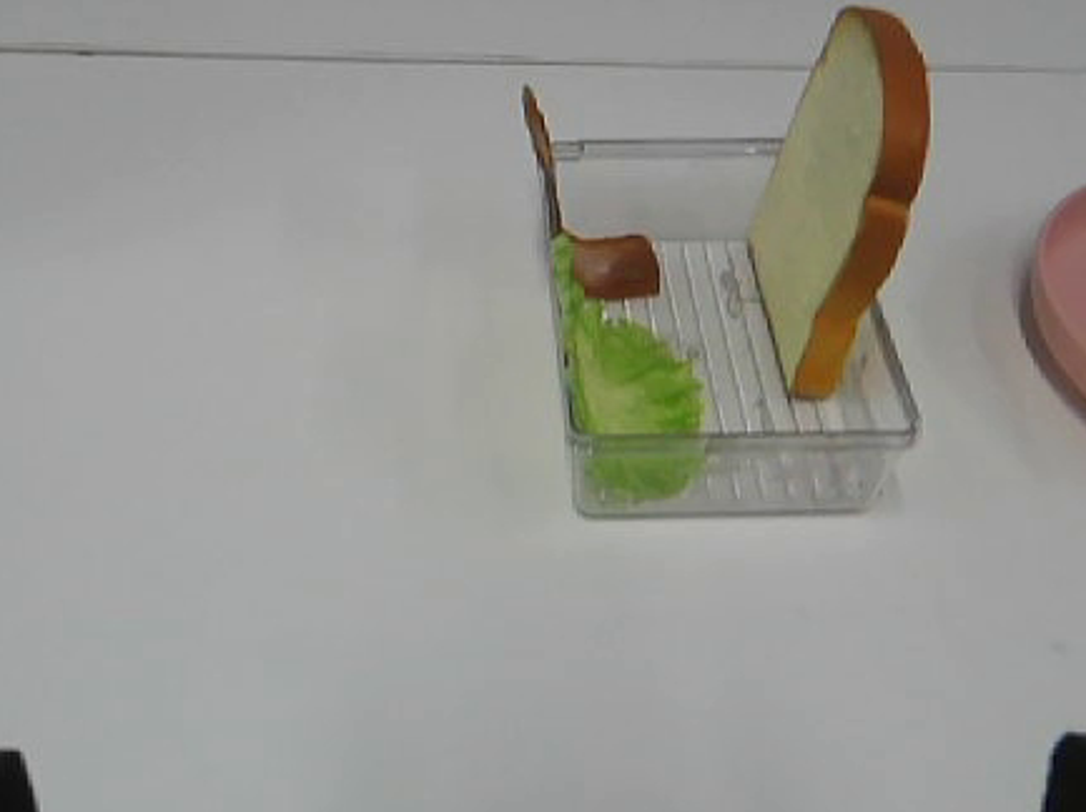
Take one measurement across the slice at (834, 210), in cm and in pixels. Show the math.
Actual size ~ 14.0 cm
Edge pixels: (779, 351), (906, 29)
Apparent size = sqrt((906 - 779)**2 + (351 - 29)**2) = 346 px
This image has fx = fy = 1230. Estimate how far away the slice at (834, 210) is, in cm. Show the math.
Depth = focal length * actual size / apparent size = 1230 * 14.0 / 346 = 49.8 cm
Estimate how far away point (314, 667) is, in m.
0.440
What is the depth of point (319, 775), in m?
0.413
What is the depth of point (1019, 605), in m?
0.473
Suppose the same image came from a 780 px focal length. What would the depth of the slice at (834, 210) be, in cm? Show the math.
Depth = focal length * actual size / apparent size = 780 * 14.0 / 346 = 31.6 cm
